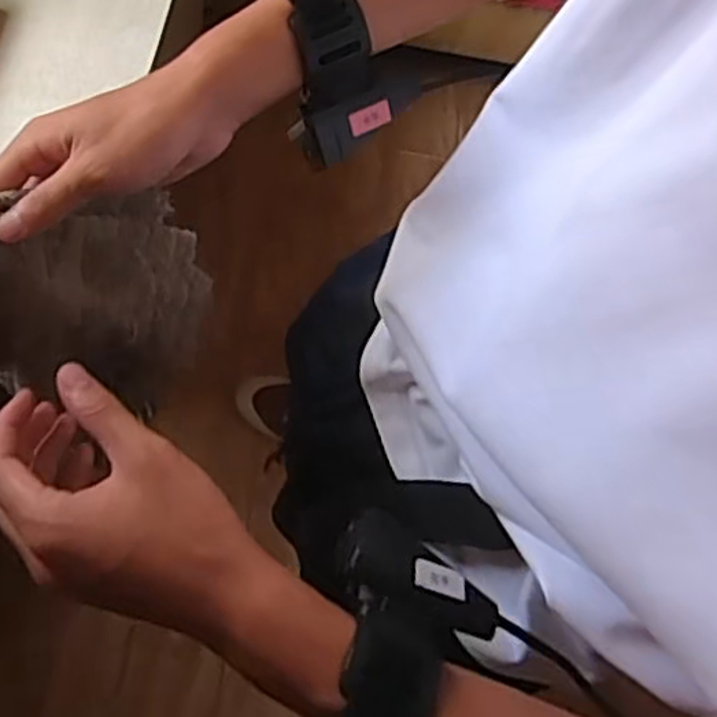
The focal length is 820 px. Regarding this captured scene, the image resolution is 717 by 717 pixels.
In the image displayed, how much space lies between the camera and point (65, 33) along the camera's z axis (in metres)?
0.832

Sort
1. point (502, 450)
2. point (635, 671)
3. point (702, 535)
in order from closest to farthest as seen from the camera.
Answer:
point (702, 535)
point (502, 450)
point (635, 671)

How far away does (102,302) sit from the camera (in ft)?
1.391

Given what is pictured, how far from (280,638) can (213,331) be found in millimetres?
1026

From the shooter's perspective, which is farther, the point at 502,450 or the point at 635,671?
the point at 635,671

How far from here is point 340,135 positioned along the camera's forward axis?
423 mm

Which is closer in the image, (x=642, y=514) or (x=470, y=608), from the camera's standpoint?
(x=642, y=514)

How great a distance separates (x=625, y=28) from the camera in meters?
0.321

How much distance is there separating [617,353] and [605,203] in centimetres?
5.7

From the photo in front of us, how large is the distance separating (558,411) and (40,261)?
0.251 metres

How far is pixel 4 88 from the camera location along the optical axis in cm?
79.2

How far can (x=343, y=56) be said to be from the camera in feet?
1.305

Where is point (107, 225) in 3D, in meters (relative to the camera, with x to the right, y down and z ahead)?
(-0.134, -0.070, 0.420)

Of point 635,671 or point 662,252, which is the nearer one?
point 662,252

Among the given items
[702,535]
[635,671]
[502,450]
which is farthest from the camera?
[635,671]

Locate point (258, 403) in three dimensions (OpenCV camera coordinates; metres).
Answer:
(-0.169, 0.068, 1.376)

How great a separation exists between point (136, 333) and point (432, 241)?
169 millimetres

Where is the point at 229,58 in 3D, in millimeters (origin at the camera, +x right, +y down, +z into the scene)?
(-61, -145, 375)

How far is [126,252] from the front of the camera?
1.408 feet

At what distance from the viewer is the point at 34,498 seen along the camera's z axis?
1.183ft

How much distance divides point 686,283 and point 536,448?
0.094m

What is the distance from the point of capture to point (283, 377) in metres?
1.417

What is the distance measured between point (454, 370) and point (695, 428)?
15.1cm
